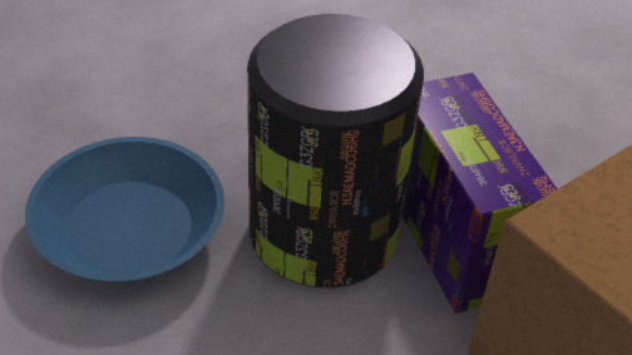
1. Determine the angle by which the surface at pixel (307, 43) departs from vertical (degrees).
90
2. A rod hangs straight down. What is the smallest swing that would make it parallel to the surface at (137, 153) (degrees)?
38
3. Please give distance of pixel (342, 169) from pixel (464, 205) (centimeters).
5.7
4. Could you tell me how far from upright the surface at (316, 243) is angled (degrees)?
0
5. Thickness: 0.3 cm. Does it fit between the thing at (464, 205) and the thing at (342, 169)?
Yes.
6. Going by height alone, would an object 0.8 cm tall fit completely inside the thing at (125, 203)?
Yes.
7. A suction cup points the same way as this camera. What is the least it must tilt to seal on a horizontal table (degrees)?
45
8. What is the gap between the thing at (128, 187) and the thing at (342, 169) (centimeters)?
1.2
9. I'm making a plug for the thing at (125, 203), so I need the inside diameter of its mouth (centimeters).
8.9
